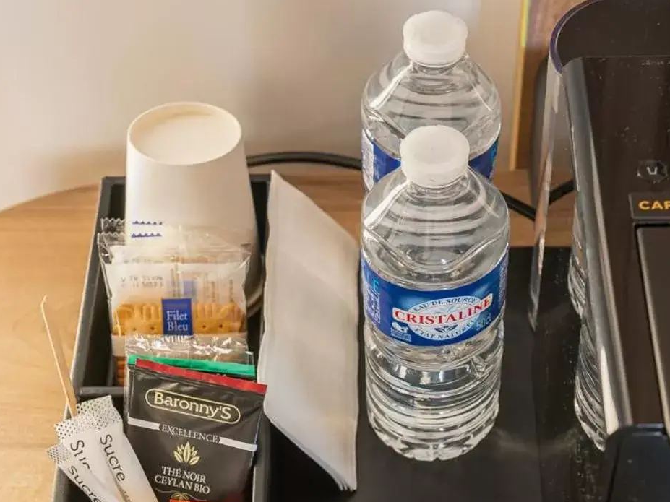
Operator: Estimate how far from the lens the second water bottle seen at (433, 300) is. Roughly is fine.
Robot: 823 mm
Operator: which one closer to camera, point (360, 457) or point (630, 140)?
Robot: point (630, 140)
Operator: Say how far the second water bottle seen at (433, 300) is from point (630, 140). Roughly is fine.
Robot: 126 mm
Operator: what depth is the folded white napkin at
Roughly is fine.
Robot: 910 mm
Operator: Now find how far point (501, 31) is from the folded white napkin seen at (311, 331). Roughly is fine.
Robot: 212 mm
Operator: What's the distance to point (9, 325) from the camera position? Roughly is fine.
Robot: 971 mm
